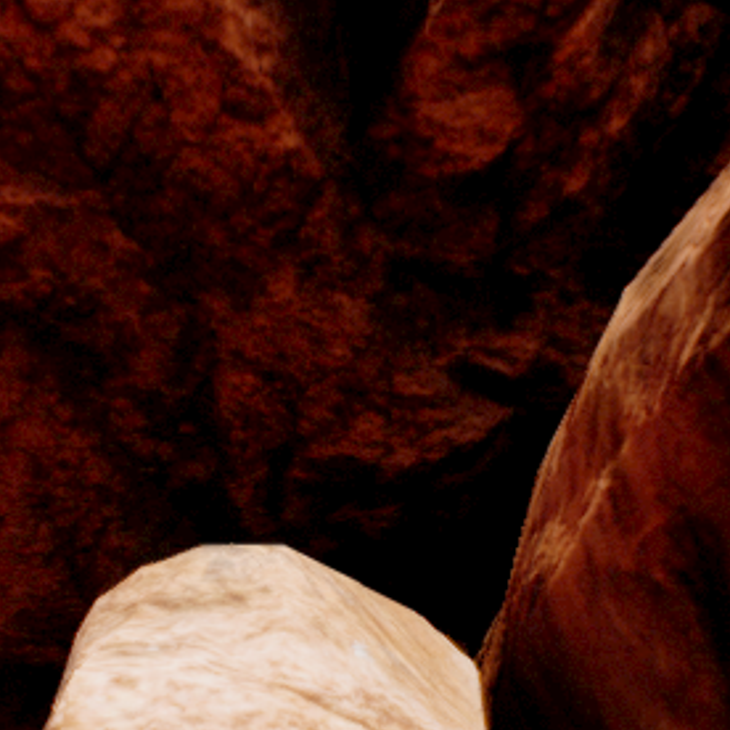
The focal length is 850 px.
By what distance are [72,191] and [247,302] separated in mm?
1205

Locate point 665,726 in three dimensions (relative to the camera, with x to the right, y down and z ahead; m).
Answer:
(1.13, 1.37, 3.16)

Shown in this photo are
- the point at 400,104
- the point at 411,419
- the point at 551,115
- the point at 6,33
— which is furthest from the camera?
the point at 411,419

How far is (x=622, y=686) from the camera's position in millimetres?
3352

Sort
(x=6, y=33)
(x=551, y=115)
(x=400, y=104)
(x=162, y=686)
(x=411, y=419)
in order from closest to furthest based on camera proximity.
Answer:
(x=162, y=686) → (x=6, y=33) → (x=400, y=104) → (x=551, y=115) → (x=411, y=419)

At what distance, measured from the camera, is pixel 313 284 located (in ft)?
18.1

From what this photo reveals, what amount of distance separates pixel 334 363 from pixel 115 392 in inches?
57.8

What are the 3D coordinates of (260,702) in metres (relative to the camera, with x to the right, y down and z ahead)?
(-0.39, 1.25, 2.94)

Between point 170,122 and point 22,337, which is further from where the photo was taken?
point 22,337

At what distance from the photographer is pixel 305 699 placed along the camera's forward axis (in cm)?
310

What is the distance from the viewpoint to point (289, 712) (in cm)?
295

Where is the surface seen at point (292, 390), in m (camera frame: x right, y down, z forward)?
(-0.50, 0.19, 5.62)

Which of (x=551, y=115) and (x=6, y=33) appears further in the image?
(x=551, y=115)

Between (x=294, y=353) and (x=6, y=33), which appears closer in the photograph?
(x=6, y=33)

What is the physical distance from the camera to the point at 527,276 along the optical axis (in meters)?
6.13

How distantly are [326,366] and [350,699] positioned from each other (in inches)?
106

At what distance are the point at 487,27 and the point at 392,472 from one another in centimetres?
267

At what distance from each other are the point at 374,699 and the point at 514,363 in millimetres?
3278

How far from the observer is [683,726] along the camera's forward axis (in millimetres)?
3065

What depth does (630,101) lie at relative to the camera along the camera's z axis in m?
5.82

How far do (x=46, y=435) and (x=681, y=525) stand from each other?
4.02 metres

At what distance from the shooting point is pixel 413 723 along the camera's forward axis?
11.4 ft

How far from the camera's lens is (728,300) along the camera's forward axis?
2782 mm
